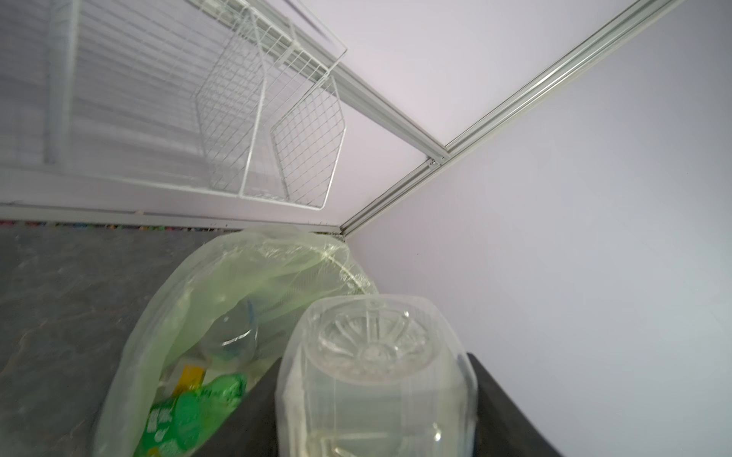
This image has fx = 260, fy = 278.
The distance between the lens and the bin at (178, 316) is 181 mm.
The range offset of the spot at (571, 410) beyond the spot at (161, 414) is 238 mm.
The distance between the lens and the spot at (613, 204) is 517 mm.
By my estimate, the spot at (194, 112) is 358 mm from the camera.
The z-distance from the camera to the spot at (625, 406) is 488 mm.
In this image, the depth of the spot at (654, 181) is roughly 486 mm.
